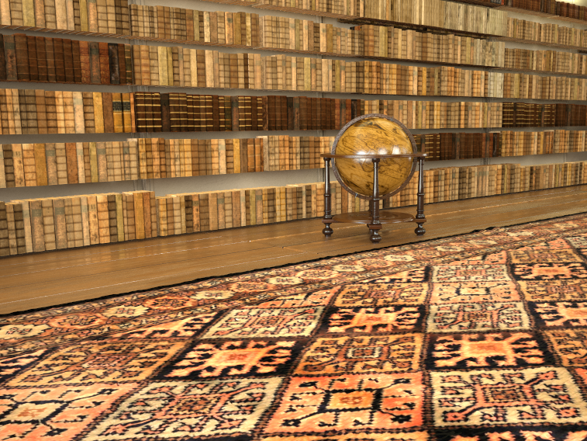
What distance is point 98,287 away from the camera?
571 cm

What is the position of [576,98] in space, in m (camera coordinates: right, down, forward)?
(6.22, -2.66, 15.21)

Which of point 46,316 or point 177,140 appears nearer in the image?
point 46,316

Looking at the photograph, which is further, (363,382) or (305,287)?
(305,287)

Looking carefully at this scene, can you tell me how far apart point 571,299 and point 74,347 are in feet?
11.2

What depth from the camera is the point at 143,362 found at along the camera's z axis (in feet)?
12.2

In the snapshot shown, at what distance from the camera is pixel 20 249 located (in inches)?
283

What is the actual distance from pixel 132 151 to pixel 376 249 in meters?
3.28

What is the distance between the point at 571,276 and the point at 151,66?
214 inches

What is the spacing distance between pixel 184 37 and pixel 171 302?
471 centimetres

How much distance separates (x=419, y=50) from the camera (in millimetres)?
11687

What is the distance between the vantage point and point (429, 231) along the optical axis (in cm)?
852

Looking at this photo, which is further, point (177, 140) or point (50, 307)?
point (177, 140)

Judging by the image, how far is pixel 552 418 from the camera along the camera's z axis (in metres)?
2.92

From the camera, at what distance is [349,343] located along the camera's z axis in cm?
399

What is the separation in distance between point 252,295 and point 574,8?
12.5 m

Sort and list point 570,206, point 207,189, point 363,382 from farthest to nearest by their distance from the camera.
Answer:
point 570,206 > point 207,189 > point 363,382

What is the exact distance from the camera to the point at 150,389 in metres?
3.32

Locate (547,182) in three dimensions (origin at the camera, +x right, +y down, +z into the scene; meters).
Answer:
(5.14, -0.76, 13.96)

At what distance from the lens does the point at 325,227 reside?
357 inches

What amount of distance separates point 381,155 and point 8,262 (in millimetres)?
4033

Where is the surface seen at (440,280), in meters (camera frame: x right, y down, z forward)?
(1.21, 0.50, 5.64)

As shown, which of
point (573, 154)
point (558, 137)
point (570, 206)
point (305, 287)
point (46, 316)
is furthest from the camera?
point (573, 154)
